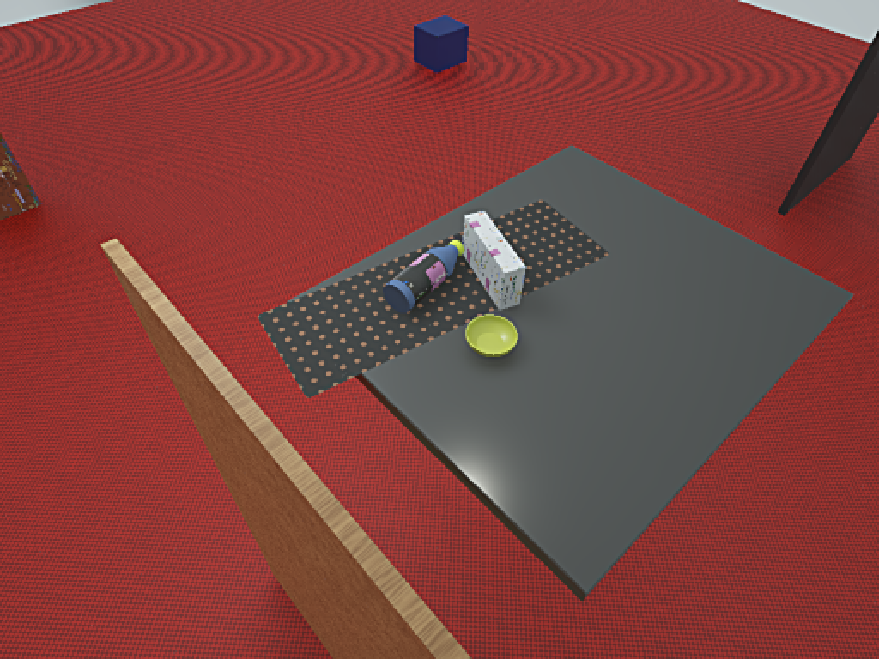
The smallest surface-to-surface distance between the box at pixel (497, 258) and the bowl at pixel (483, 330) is 3.7 cm.
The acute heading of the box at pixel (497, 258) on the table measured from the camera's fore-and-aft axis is 24 degrees.
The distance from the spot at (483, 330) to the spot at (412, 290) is 13.4 cm.
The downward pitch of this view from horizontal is 48 degrees.
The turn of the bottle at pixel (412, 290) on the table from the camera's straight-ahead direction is 36 degrees.
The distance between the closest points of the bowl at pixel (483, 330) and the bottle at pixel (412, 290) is 9.6 cm.
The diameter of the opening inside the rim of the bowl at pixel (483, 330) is 8.0 cm.
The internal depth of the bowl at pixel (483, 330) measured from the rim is 2.3 cm.
